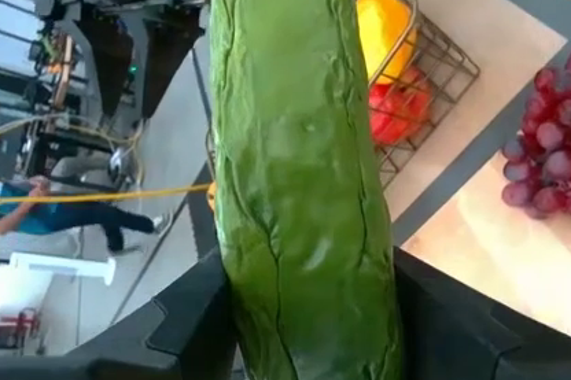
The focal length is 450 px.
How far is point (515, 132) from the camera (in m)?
0.354
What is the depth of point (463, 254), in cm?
37.1
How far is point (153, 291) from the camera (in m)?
3.423
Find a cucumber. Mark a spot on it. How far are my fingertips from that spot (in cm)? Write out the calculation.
Where the fingertips would meet: pixel (314, 267), depth ≈ 11.0 cm
Cucumber: pixel (302, 214), depth ≈ 7.9 cm
Forward = object depth - fingertip depth = 7.9 - 11.0 = -3.1 cm
Right of the fingertips ≈ -0.5 cm
Down from the fingertips ≈ -1.5 cm
Distance = √(forward² + right² + down²) = √((-3.1)² + (-0.5)² + (-1.5)²) = 3.5 cm
